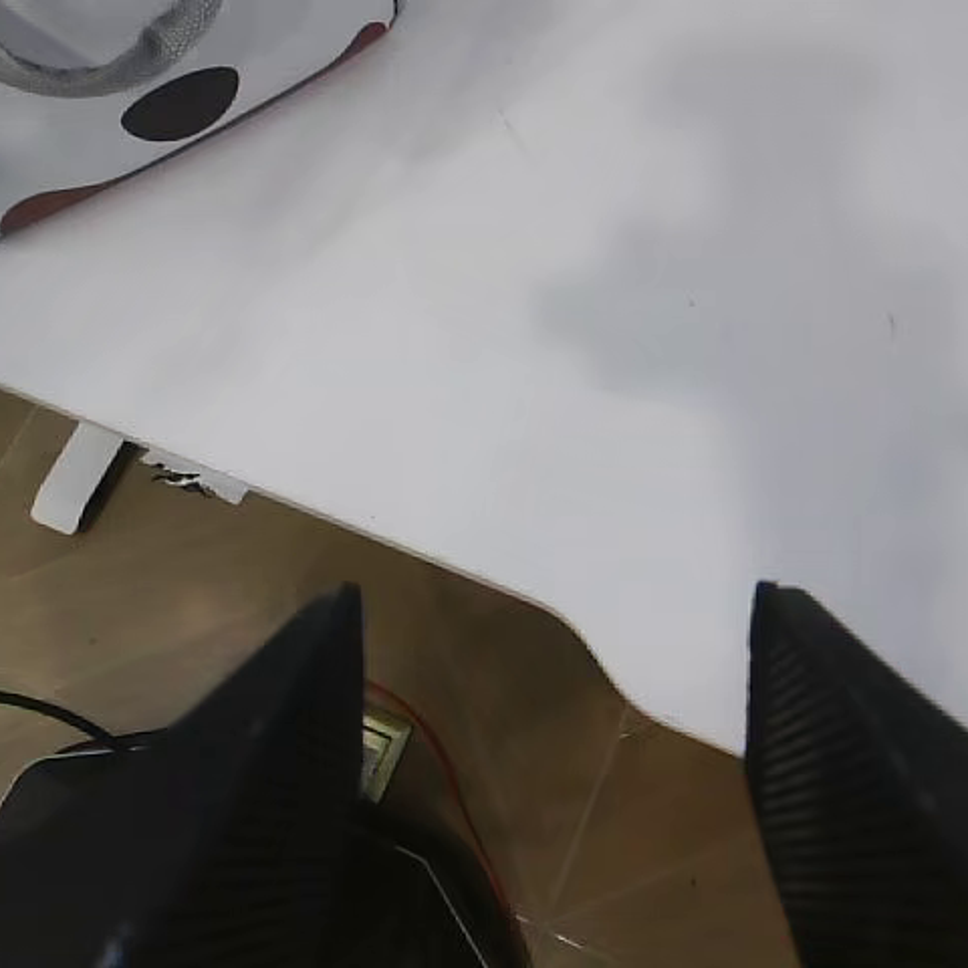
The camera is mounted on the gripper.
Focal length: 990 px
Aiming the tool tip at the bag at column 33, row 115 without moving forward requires 20.3 centimeters left and 2.8 centimeters up.
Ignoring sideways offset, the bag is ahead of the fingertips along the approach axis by 33.1 centimeters.
